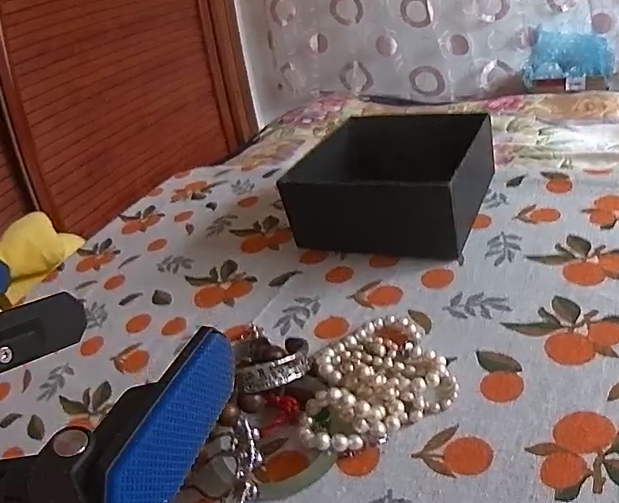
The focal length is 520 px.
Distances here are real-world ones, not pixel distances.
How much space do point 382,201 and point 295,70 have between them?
2.189 meters

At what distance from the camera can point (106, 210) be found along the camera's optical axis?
1.124 metres

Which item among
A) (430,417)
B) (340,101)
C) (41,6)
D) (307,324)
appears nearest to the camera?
(430,417)

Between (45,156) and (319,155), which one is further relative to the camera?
(45,156)

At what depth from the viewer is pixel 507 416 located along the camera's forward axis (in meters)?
0.218

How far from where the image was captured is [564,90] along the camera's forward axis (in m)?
1.671

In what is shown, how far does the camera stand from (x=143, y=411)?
0.289 feet

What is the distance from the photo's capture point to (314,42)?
224.5 centimetres

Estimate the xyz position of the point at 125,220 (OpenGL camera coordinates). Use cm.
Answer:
(-19.8, 2.8, -52.6)

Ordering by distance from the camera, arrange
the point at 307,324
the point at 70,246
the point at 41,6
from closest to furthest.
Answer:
the point at 307,324, the point at 70,246, the point at 41,6

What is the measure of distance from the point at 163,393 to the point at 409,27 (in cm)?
221.4

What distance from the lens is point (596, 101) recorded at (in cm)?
121.6

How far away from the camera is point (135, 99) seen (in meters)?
1.178

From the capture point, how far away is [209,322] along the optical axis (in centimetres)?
34.2

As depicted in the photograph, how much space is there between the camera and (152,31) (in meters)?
1.194

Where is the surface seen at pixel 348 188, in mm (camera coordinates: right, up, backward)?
(25, 41, -334)

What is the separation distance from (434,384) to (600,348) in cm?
8.7

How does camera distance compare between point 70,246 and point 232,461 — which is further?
point 70,246

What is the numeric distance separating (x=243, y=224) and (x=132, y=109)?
0.872m

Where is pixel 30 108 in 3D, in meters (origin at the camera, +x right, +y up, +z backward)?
(-0.579, 0.255, -0.905)

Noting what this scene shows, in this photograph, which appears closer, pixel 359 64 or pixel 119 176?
pixel 119 176

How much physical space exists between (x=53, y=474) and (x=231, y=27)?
8.148ft

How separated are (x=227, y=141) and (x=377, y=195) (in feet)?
4.179
